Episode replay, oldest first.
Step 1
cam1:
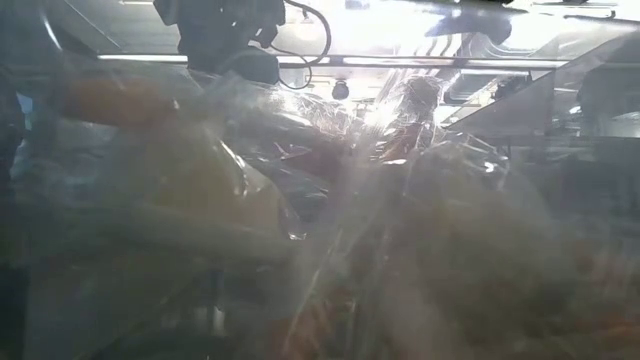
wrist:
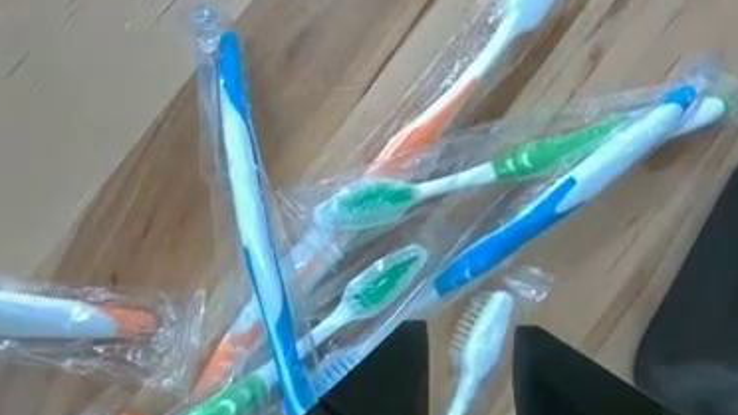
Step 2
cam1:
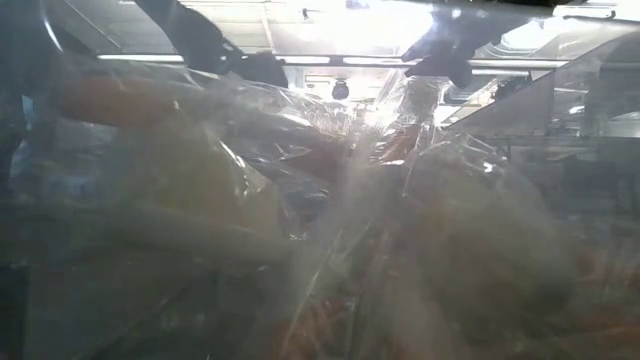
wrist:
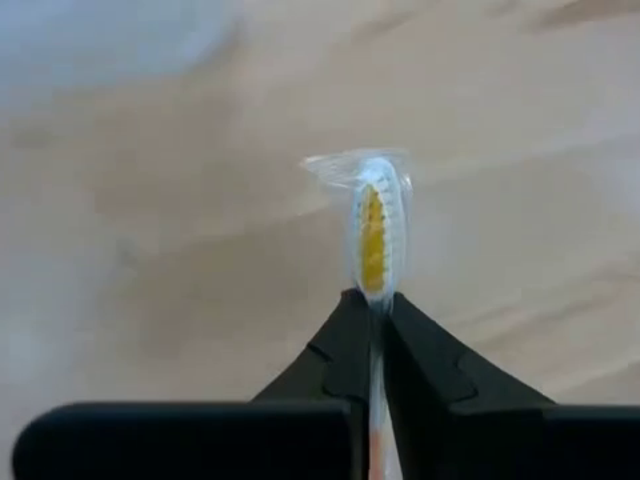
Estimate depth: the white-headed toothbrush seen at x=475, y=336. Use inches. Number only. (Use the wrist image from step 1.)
8.8
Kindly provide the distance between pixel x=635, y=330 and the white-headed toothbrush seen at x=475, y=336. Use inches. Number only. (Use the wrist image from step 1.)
3.3
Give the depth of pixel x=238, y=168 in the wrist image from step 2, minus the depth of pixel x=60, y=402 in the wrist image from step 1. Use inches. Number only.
-1.9
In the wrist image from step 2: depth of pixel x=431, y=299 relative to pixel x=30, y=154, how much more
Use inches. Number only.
1.0
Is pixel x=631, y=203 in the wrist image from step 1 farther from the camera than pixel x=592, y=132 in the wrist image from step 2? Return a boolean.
true
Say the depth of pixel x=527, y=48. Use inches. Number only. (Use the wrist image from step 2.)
6.0
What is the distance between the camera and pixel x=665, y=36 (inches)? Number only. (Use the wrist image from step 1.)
9.7
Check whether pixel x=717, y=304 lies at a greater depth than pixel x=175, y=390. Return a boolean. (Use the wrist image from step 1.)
true
